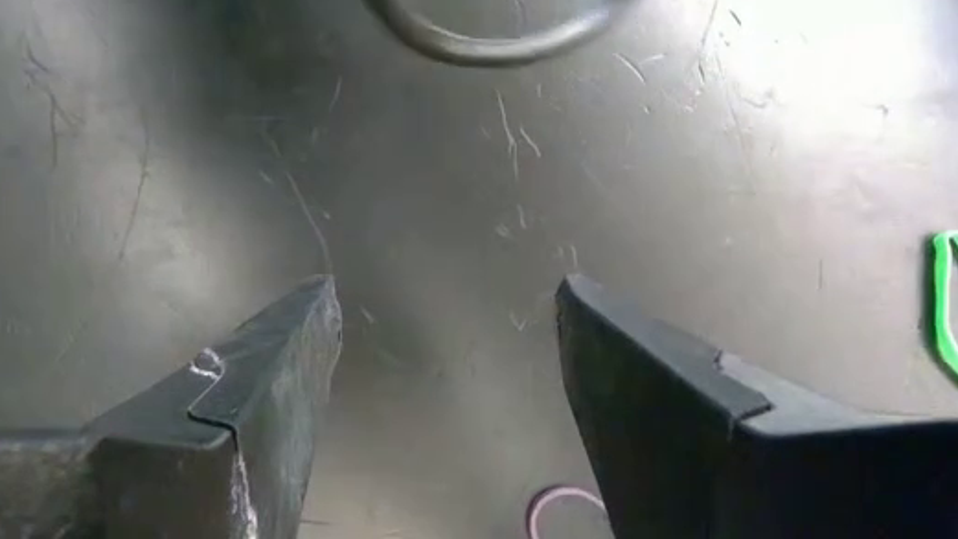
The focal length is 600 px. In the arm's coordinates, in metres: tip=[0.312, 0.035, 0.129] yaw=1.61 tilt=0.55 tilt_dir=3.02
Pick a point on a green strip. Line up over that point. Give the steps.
Green strip: at (951, 241)
Spot straight below the gripper: (396, 312)
Error right in the picture ~ 0.275 m
Error up in the picture ~ 0.034 m
Picture right, in the arm's axes = (cos(yaw), sin(yaw)) = (cos(1.61), sin(1.61)) = (-0.039, 0.999)
Picture up, in the arm's axes = (-sin(yaw), cos(yaw)) = (-0.999, -0.039)
Move = error right * picture right + error up * picture up = 0.275 * (-0.039, 0.999) + 0.034 * (-0.999, -0.039) = (-0.045, 0.273) m
Goal = tip + move = (0.312, 0.035) + (-0.045, 0.273) = (0.267, 0.308) m
Length of the move = sqrt((-0.045)**2 + 0.273**2) = 0.277 m
Lined up before moving (within 0.02 m)? 0.277 >= 0.02, so no
